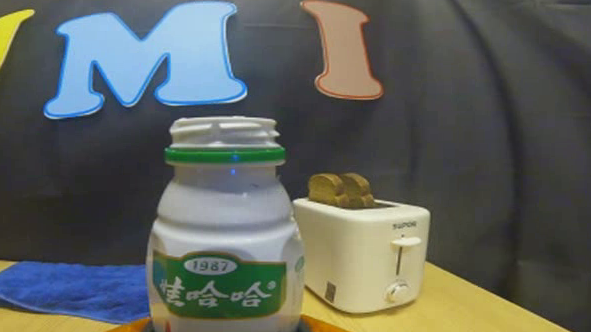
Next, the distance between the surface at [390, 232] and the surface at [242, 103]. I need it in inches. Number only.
13.1
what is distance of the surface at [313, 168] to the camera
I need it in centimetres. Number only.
54.0
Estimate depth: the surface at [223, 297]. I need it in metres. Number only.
0.088
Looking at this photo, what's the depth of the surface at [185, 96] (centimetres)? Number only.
47.8
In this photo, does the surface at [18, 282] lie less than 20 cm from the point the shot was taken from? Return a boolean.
False
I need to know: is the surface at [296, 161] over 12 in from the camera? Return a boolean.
True
